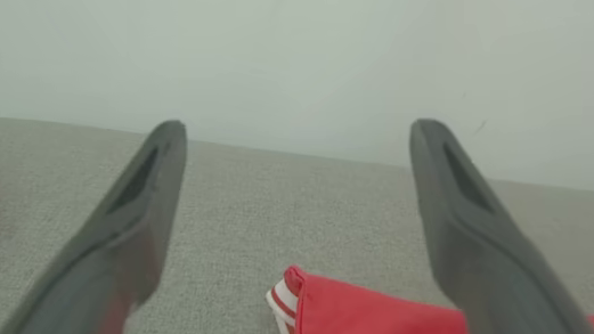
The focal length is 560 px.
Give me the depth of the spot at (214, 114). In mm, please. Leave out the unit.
670
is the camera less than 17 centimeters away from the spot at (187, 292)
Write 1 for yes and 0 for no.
0
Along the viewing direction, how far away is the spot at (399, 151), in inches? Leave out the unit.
27.5
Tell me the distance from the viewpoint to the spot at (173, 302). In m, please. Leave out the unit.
0.313
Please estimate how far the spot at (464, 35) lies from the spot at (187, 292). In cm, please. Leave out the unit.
46.7
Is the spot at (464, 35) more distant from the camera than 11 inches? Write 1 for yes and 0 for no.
1
